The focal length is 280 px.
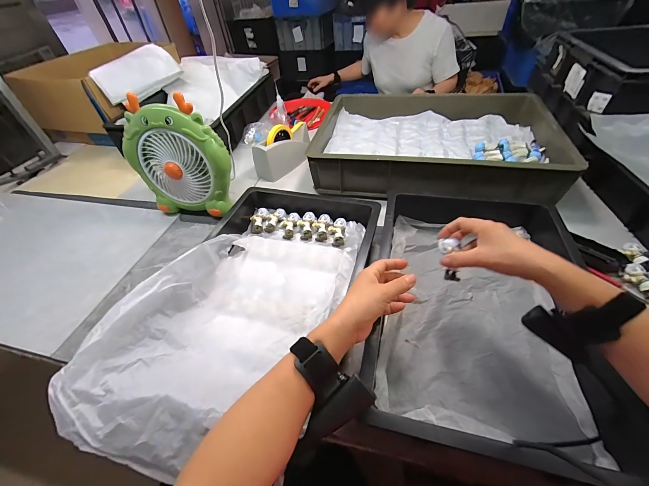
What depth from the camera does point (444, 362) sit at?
417 millimetres

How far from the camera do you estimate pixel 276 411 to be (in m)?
0.249

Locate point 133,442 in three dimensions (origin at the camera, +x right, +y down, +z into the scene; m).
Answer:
(-0.208, 0.218, 0.301)

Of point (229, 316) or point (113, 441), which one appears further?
point (229, 316)

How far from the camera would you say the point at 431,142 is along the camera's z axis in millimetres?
745

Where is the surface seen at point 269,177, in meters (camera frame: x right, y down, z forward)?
(-0.152, -0.183, 0.764)

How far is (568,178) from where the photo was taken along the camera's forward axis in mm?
542

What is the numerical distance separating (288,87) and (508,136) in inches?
72.52

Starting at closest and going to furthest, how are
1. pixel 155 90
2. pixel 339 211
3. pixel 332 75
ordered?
pixel 339 211, pixel 155 90, pixel 332 75

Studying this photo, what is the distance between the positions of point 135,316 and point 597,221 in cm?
84.7

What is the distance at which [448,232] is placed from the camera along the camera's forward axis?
411mm

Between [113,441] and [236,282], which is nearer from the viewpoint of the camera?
[113,441]

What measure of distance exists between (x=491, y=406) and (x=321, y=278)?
0.306 m

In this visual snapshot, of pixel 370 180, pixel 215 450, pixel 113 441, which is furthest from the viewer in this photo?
pixel 370 180

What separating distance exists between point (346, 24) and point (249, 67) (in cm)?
101.2

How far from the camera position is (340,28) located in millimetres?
1696

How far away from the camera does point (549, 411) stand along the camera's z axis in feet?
1.182

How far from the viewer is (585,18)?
3.938 feet

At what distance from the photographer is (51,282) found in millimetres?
548

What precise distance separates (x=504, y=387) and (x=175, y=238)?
685 mm

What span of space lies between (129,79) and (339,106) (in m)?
0.700

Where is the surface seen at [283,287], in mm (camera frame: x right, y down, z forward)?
(-72, 79, 485)

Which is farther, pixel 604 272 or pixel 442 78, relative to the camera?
pixel 442 78
